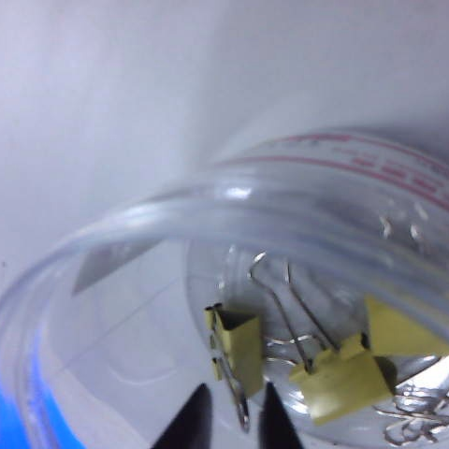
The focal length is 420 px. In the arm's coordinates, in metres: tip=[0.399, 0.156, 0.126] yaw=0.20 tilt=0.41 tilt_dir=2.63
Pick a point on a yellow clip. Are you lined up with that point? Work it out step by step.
Yellow clip: at (345, 383)
Going straight down, the gripper lands at: (286, 317)
Offset right in the picture ≈ 0.020 m
Offset up in the picture ≈ -0.012 m
Picture right, in the arm's axes = (cos(yaw), sin(yaw)) = (cos(0.20), sin(0.20)) = (0.980, 0.199)
Picture up, in the arm's axes = (-sin(yaw), cos(yaw)) = (-0.199, 0.980)
Move = offset right × picture right + offset up × picture up = 0.020 × (0.980, 0.199) + (-0.012) × (-0.199, 0.980) = (0.022, -0.008) m
Target = tip + move = (0.399, 0.156) + (0.022, -0.008) = (0.421, 0.148) m
Length of the move = √(0.022² + (-0.008)²) = 0.023 m
Lined up (within 0.02 m)? 0.023 ≥ 0.02, so no
